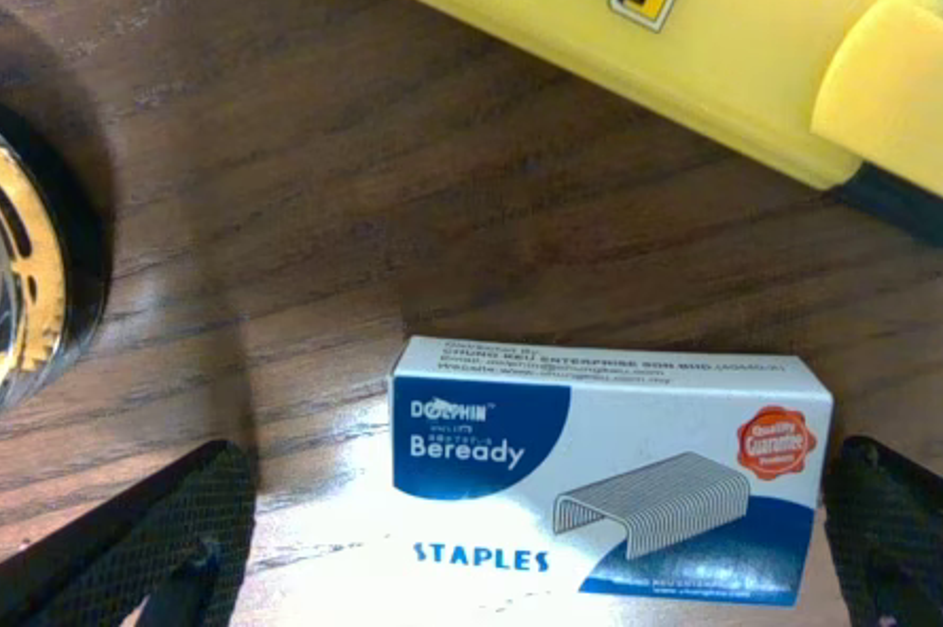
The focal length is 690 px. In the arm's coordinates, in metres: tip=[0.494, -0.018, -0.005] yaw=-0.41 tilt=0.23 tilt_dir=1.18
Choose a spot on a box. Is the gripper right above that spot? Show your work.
Box: at (607, 471)
Going straight down, the gripper lands at: (530, 494)
Gap right in the picture: about 0.010 m
Gap up in the picture: about 0.011 m
Picture right, in the arm's axes = (cos(yaw), sin(yaw)) = (cos(-0.41), sin(-0.41)) = (0.917, -0.399)
Picture up, in the arm's axes = (-sin(yaw), cos(yaw)) = (0.399, 0.917)
Move = gap right * picture right + gap up * picture up = 0.010 * (0.917, -0.399) + 0.011 * (0.399, 0.917) = (0.014, 0.006) m
New position = tip + move = (0.494, -0.018) + (0.014, 0.006) = (0.508, -0.012) m
Length of the move = sqrt(0.014^2 + 0.006^2) = 0.015 m
Lined up (within 0.02 m)? 0.015 < 0.02, so yes
